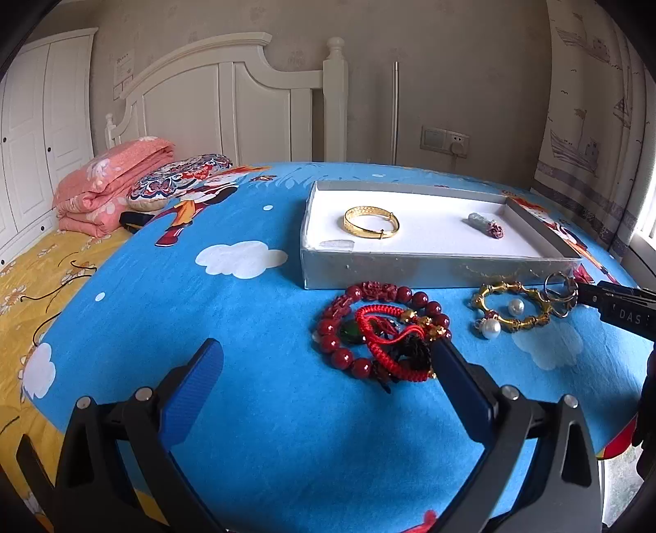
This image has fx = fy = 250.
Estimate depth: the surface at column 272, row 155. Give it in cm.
It's roughly 90.1 centimeters from the lens.
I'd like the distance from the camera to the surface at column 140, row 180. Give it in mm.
609 millimeters, roughly.
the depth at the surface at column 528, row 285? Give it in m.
About 0.185 meters from the camera.
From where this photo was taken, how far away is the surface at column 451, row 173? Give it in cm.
It's roughly 79.6 centimeters from the lens.
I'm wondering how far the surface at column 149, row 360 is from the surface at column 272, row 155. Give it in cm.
My estimate is 93.1 centimeters.
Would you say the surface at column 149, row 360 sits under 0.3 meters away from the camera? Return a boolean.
true
